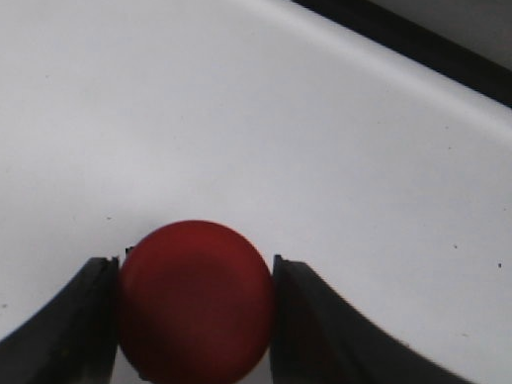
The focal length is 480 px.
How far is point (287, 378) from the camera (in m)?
0.107
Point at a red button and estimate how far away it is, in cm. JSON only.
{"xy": [197, 294], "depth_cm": 11.1}
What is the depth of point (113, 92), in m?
0.205
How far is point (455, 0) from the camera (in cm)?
19.2
